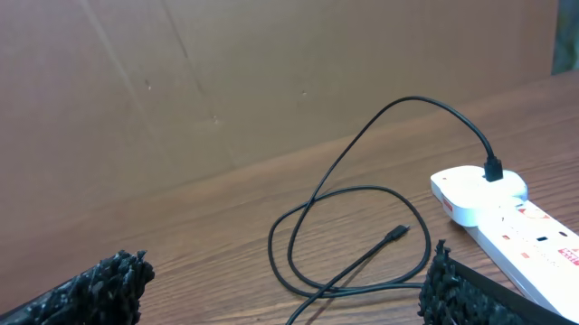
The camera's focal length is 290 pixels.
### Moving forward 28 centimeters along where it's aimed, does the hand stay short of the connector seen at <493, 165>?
Nope.

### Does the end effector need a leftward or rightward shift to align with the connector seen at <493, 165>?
right

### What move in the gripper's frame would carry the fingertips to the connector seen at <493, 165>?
19.5 centimeters right, 4.7 centimeters down and 17.9 centimeters forward.

